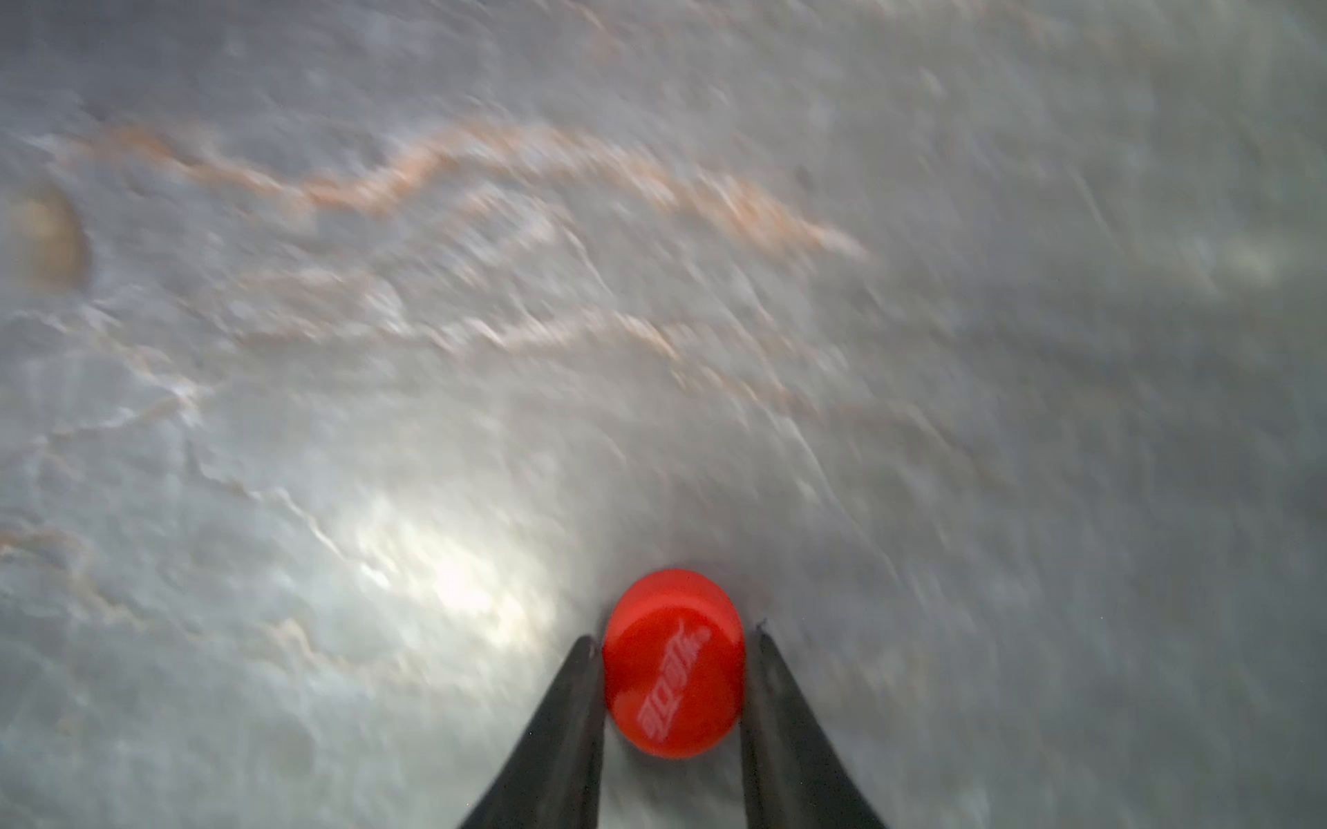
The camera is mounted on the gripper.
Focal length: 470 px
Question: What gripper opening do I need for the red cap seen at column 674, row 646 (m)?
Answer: approximately 0.027 m

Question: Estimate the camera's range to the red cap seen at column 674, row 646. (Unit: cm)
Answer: approximately 8.7 cm

